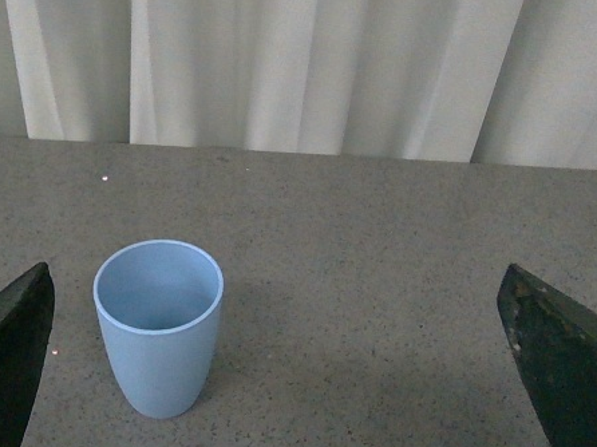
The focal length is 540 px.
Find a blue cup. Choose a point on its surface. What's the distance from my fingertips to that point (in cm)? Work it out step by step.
Where the fingertips would meet: at (268, 283), depth ≈ 10.2 cm
Blue cup: at (158, 289), depth ≈ 38.5 cm
Ahead = object depth - fingertip depth = 38.5 - 10.2 = 28.3 cm
Right of the fingertips ≈ -5.4 cm
Down from the fingertips ≈ 6.4 cm
Straight-line distance = √(ahead² + right² + down²) = √(28.3² + (-5.4)² + 6.4²) = 29.5 cm
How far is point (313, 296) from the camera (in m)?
0.47
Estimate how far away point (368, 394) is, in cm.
38.7
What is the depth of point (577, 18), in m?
0.56
